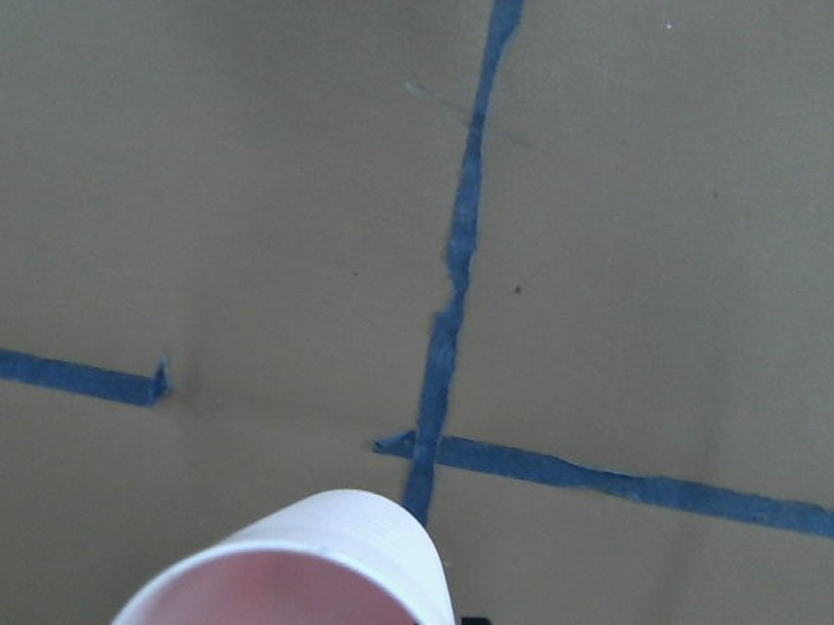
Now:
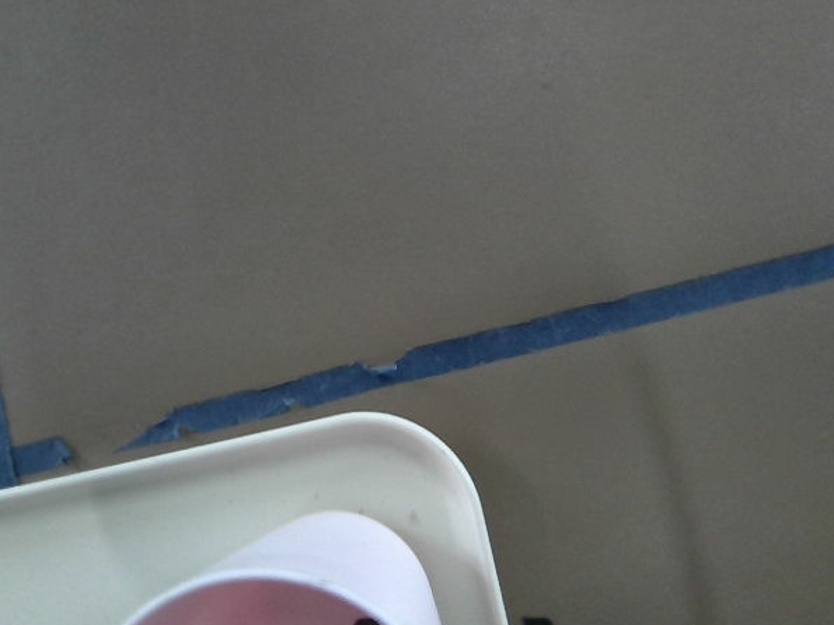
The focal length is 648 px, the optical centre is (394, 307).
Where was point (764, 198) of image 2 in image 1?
[42, 300]
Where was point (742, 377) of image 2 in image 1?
out of view
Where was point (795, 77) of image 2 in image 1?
[117, 213]
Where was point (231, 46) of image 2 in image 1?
out of view
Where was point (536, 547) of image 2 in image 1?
out of view
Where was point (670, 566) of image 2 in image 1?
out of view
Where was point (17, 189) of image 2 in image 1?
out of view
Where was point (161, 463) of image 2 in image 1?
out of view
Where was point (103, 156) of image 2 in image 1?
out of view
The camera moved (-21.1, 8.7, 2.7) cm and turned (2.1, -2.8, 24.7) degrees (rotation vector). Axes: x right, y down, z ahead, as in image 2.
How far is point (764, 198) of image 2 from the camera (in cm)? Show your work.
In image 1: (42, 300)
Lens distortion: small
With the camera's turn undone = (42, 300) rotated by (-2.1, 2.8, -24.7) degrees = (113, 461)
Shift in x = 113 - 764 = -651 px
Pixels from centre = 113 - 394 = -281 px
Depth = (focal length · move right - pixels from centre · move ahead) / shift = (648 · (-21.1) - (-281) · 2.7) / (-651) = (-13672.8 - (-758.7)) / (-651) = -12914.1 / (-651) = 19.8 cm
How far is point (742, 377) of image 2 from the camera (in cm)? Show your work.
In image 1: out of view, so can't triangulate
Depth ≈ 19.6 cm
